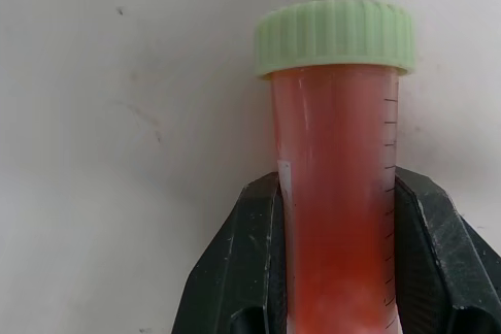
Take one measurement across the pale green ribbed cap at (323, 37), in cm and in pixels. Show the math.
True size ≈ 3.1 cm
Endpoints: (255, 38), (411, 36)
Apparent size = √((411 - 255)² + (38 - 36)²) = 156 px
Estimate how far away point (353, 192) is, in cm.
7.7
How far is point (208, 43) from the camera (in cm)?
9.8
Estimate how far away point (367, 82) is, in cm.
7.6
